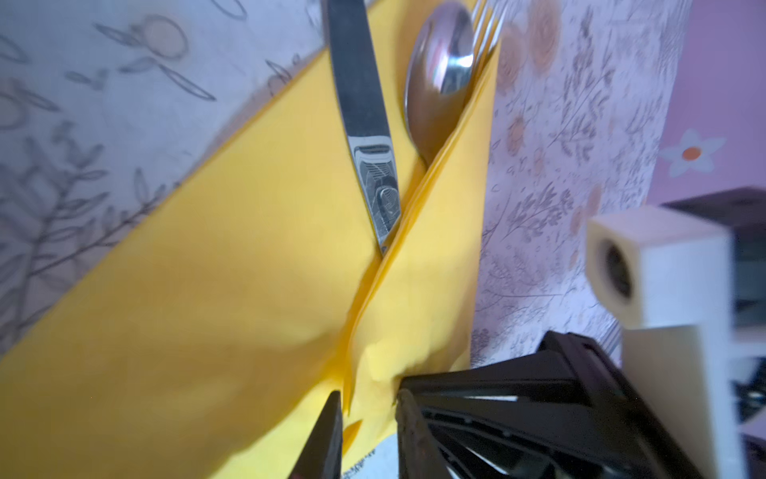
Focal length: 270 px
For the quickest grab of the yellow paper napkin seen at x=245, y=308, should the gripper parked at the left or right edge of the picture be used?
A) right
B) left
B
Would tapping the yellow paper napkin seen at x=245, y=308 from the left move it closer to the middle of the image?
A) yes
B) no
A
